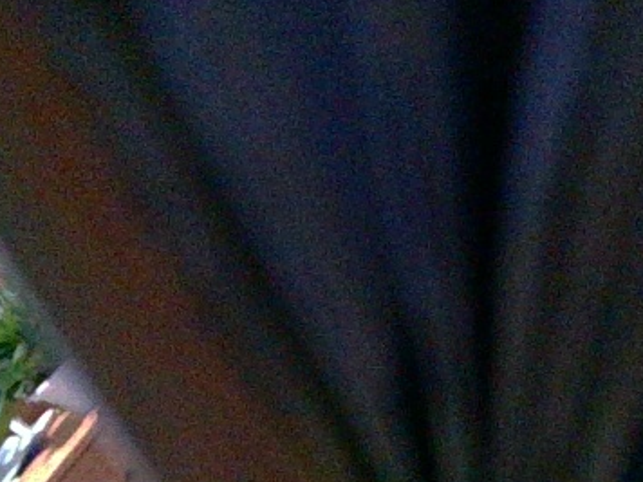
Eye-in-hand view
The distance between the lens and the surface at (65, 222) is 63 millimetres.
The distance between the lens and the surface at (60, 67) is 63 millimetres.
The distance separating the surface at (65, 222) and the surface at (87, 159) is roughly 6 millimetres.
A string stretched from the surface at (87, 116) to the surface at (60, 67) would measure 4 millimetres.
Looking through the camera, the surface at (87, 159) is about 64 millimetres away.
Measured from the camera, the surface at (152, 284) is 65 millimetres away.
